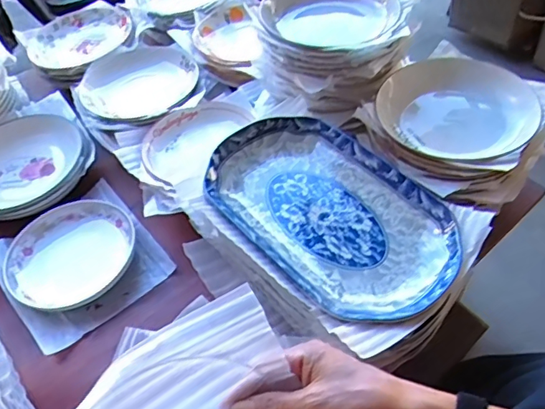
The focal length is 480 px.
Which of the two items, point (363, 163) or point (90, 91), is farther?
point (90, 91)

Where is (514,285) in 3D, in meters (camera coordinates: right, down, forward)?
(0.625, 0.209, 1.212)

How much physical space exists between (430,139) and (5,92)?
726mm

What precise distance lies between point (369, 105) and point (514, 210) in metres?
0.26

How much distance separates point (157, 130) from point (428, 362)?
54.4 cm

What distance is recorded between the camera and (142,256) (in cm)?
70.3

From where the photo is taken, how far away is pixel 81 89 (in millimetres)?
839

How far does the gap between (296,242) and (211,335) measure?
181mm

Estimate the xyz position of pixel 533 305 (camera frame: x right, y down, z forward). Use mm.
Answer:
(678, 262, 1214)

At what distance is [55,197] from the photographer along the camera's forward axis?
0.77m

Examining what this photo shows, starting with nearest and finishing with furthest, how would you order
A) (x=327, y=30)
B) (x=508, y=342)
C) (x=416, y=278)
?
(x=416, y=278)
(x=327, y=30)
(x=508, y=342)

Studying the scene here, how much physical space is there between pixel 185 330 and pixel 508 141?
1.474ft

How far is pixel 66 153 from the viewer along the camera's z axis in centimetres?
80.0

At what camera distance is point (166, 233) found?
71.6 cm

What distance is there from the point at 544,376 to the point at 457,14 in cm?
163.2

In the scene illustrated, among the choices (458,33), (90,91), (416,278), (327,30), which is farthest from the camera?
(458,33)

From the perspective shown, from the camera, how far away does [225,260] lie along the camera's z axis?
0.64 meters

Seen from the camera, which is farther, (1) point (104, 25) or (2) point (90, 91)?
(1) point (104, 25)

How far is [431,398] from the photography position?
332 mm

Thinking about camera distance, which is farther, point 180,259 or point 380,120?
point 180,259

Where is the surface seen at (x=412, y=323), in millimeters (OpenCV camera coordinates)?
(130, 111, 441)

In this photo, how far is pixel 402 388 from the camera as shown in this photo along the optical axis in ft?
1.12

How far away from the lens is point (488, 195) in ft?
1.82
